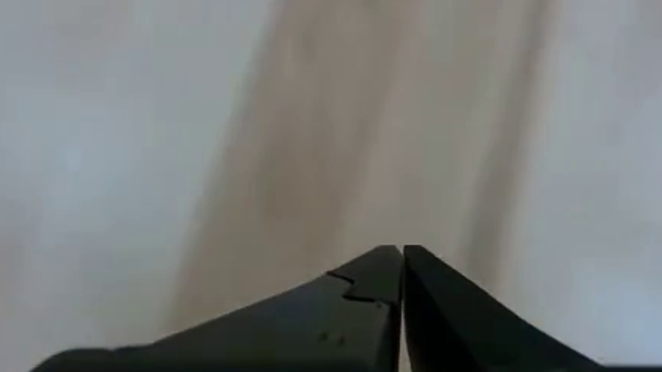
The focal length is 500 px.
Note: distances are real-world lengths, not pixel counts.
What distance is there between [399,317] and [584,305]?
141 mm

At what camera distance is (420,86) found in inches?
6.99

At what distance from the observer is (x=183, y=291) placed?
0.158 metres

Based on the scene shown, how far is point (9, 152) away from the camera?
0.497ft

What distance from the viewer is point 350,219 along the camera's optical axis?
0.170m

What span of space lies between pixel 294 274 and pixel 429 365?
0.295ft

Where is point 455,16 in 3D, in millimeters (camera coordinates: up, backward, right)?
(63, -182, 47)

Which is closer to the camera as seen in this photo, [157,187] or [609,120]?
[157,187]

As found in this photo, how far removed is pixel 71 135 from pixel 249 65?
5.9cm

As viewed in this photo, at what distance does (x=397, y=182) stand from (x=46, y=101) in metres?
0.114

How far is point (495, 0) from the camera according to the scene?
0.185m

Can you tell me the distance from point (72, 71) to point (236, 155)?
56mm

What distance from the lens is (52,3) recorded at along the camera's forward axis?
15.6 centimetres

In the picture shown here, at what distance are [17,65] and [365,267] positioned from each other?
0.129m

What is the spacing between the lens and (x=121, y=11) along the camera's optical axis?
0.160 metres

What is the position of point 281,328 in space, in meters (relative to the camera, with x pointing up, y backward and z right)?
(-0.019, -0.066, -0.006)

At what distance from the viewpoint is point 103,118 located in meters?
0.157

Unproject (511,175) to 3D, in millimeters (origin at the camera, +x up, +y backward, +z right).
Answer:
(4, -182, 67)

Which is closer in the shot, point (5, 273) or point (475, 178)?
point (5, 273)

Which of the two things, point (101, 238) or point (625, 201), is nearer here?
point (101, 238)

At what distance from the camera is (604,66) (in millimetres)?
193
